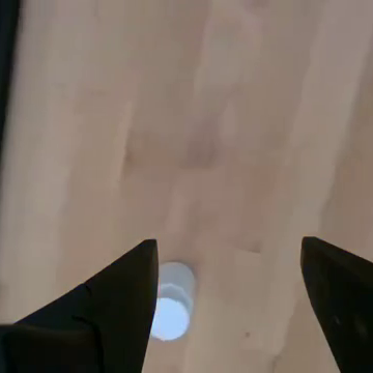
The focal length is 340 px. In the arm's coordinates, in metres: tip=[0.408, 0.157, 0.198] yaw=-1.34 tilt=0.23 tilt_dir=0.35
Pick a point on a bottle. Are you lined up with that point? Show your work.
Bottle: at (170, 304)
Where the gripper would land: (215, 186)
Gap right in the image ~ -0.033 m
Gap up in the image ~ -0.081 m
Image right, in the arm's axes = (cos(yaw), sin(yaw)) = (cos(-1.34), sin(-1.34)) = (0.229, -0.973)
Image up, in the arm's axes = (-sin(yaw), cos(yaw)) = (0.973, 0.229)
Move = gap right * image right + gap up * image up = -0.033 * (0.229, -0.973) + (-0.081) * (0.973, 0.229) = (-0.086, 0.014) m
Target = tip + move = (0.408, 0.157) + (-0.086, 0.014) = (0.322, 0.171) m
Distance to move = sqrt((-0.086)**2 + 0.014**2) = 0.087 m
Lined up (within 0.02 m)? 0.087 >= 0.02, so no
